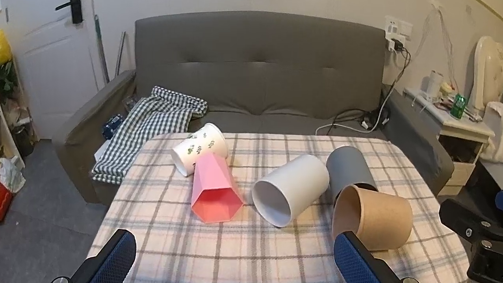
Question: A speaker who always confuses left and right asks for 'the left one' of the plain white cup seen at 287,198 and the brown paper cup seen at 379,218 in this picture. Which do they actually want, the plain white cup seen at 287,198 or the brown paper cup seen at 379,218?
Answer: the brown paper cup

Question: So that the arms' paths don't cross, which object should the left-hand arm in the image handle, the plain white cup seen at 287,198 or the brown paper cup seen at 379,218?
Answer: the plain white cup

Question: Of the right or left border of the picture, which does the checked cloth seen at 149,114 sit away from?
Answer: right

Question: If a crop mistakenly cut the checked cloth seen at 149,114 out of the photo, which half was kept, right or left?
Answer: right

